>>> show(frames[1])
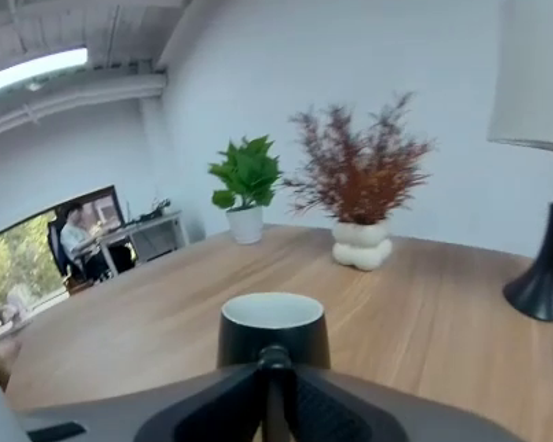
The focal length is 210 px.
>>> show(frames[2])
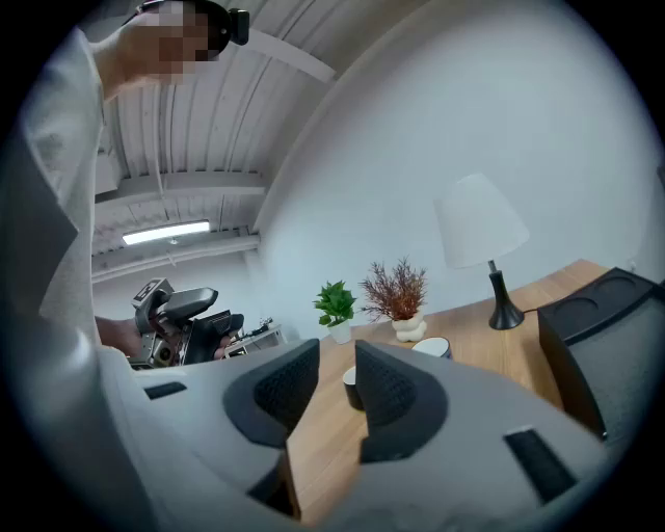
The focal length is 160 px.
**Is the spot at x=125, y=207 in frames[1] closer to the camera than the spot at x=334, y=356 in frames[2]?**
No.

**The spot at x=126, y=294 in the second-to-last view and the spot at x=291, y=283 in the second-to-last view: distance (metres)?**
0.38 metres.

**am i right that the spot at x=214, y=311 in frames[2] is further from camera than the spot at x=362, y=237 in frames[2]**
Yes.

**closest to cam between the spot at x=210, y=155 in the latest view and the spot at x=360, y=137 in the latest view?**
The spot at x=360, y=137 in the latest view.

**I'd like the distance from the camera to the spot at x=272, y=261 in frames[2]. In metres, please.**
2.76 metres.

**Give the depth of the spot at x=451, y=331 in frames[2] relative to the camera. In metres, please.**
0.39 metres.

